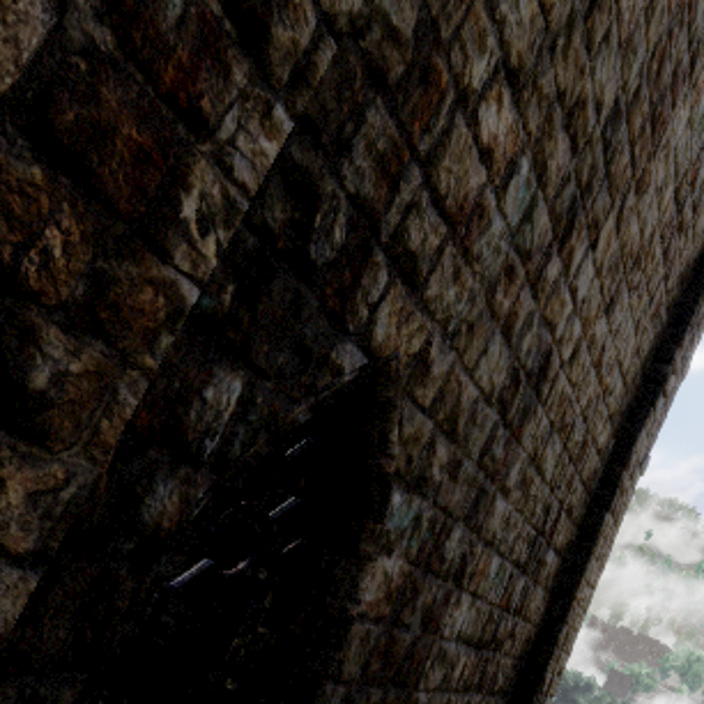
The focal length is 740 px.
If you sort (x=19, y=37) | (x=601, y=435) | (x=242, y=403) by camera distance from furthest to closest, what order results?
1. (x=601, y=435)
2. (x=242, y=403)
3. (x=19, y=37)

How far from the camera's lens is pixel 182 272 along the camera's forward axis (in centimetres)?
252

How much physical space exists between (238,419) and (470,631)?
454 centimetres

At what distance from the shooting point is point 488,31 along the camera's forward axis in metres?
4.28

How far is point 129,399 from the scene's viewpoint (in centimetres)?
248

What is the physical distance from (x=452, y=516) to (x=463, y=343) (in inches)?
59.9

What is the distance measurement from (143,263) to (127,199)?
19 centimetres

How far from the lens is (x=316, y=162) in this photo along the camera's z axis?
11.3 feet

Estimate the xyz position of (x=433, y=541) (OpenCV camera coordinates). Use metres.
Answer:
(0.65, 1.50, 5.64)

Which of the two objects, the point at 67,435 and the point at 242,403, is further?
the point at 242,403

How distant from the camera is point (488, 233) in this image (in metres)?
4.98

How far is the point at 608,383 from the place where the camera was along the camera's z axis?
8615 mm

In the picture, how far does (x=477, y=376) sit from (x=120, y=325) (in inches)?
139

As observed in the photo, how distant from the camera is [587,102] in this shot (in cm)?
569

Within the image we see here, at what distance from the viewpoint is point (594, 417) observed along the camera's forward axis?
337 inches

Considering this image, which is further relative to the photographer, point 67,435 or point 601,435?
point 601,435

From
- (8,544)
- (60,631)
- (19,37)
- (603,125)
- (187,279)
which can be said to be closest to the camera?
(19,37)

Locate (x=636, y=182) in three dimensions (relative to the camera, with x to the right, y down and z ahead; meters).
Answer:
(2.85, -1.66, 7.24)

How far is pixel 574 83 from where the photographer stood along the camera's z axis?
17.7ft

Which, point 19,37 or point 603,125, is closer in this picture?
point 19,37

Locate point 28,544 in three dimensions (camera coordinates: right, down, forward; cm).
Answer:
(-91, 58, 231)

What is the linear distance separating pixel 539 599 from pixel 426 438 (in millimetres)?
4779

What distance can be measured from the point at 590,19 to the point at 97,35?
4185 mm
